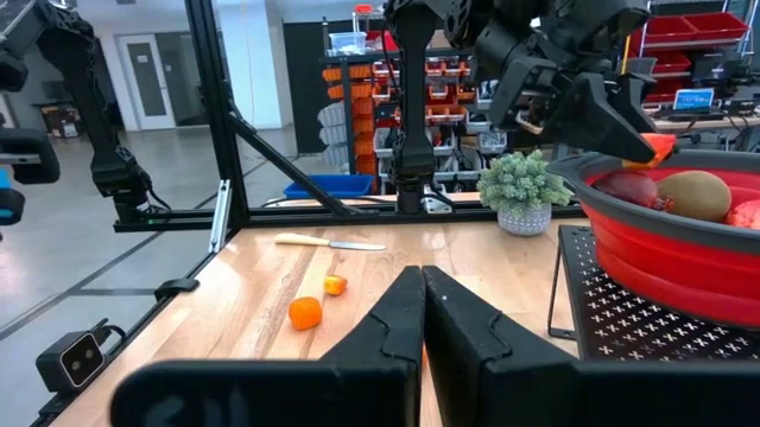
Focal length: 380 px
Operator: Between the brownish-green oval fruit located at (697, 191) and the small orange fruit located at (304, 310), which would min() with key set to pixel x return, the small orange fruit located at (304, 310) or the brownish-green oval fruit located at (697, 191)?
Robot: the small orange fruit
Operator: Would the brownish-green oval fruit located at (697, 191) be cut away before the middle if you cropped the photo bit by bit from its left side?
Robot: no
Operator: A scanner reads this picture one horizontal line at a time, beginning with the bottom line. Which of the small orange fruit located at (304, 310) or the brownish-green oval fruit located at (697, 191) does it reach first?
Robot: the small orange fruit
